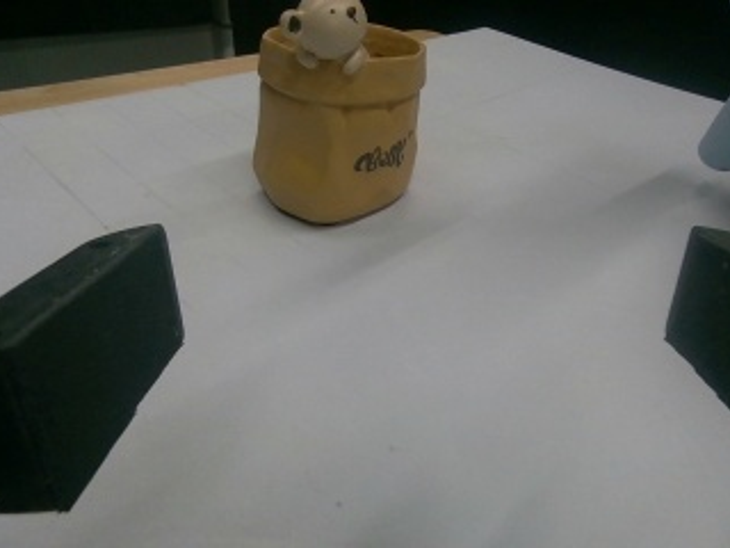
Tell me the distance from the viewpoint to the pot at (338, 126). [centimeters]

The pot at (338, 126) sits about 21.5 centimeters away.

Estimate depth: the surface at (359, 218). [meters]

Approximately 0.253 meters.

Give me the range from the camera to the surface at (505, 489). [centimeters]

14.4 centimeters or so.

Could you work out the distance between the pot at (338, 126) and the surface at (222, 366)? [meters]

Roughly 0.110 meters.

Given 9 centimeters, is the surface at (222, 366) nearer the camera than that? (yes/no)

No

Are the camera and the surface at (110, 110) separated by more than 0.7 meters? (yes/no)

No

